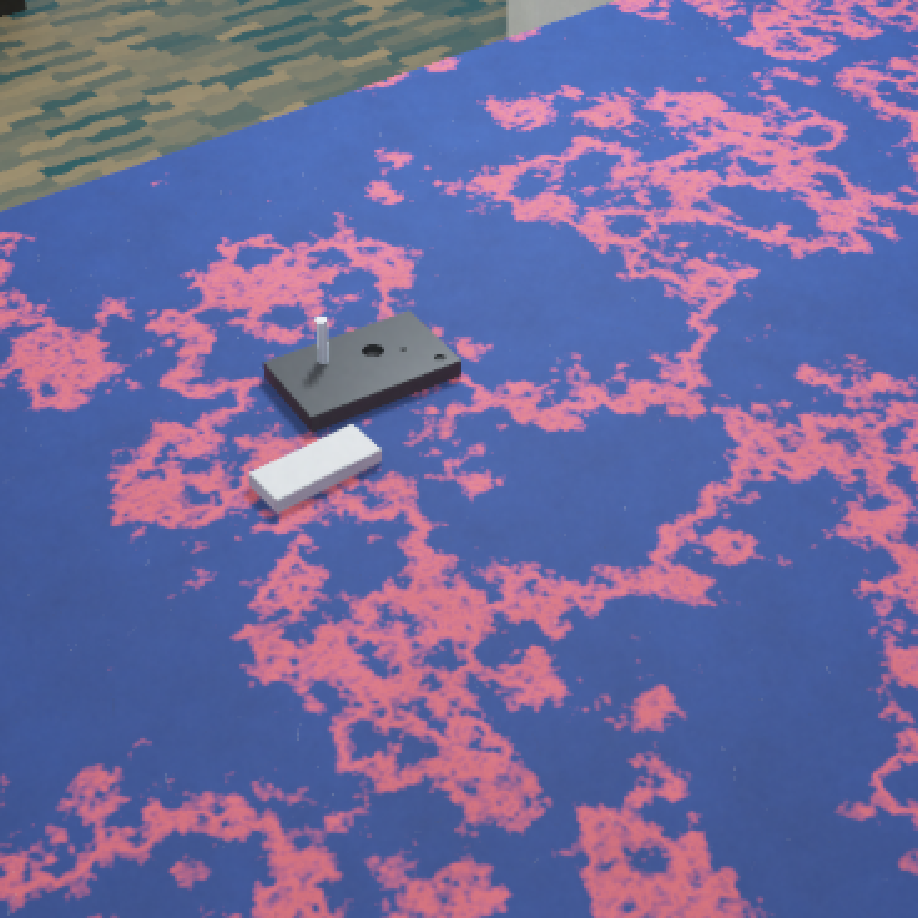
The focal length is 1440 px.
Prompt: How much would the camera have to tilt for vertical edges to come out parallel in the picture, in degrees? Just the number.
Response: 41

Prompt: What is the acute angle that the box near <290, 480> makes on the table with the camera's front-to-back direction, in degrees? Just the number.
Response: 52

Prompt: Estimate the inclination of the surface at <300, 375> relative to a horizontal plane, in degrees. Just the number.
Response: 0

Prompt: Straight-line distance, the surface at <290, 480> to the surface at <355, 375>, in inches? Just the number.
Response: 4.6

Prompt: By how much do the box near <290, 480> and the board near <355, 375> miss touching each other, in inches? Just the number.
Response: 0.7

